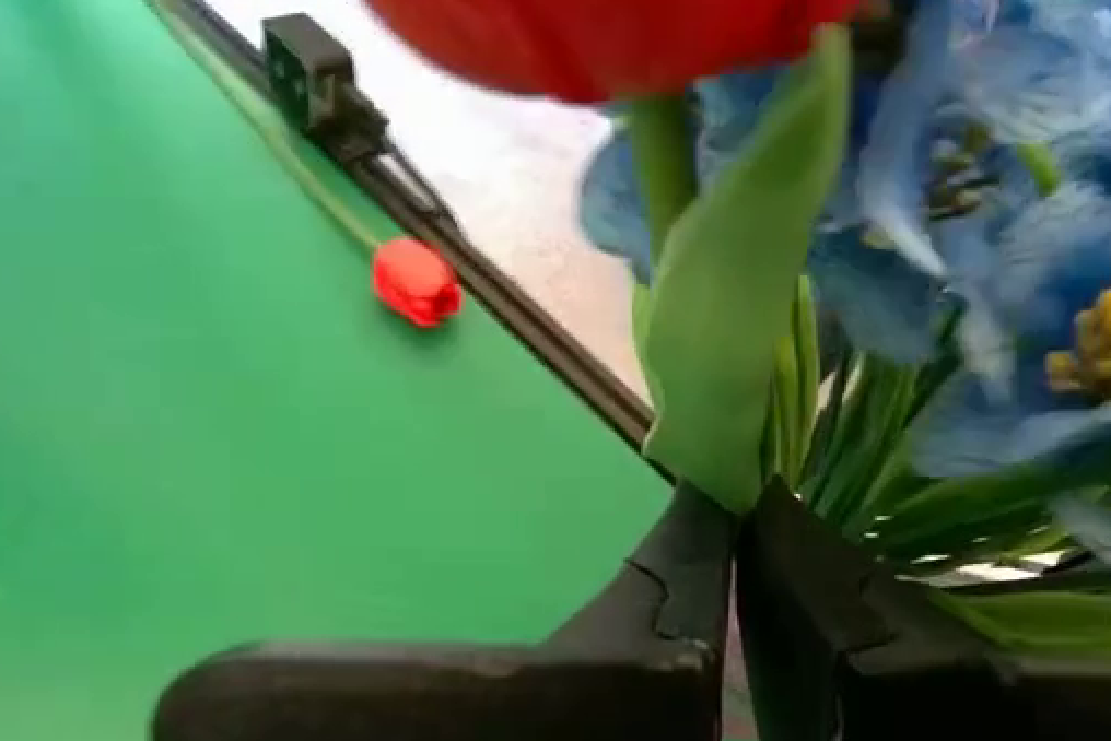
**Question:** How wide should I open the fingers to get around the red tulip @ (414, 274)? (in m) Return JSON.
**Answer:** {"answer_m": 0.047}

